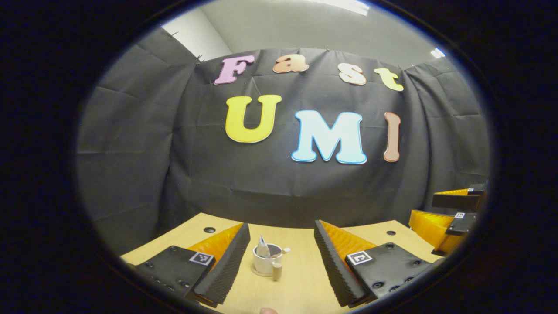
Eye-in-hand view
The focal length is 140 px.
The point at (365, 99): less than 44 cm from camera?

no

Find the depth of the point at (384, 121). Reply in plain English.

Close to 69.1 cm.

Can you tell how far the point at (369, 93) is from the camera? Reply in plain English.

It's about 71.4 cm away.

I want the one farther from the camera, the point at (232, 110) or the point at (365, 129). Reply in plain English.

I think the point at (232, 110).

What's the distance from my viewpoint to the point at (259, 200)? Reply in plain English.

The point at (259, 200) sits about 71.8 cm away.

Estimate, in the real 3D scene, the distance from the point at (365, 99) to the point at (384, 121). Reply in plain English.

They're about 21.0 cm apart.

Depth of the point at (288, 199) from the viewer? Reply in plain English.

The depth is 70.6 cm.

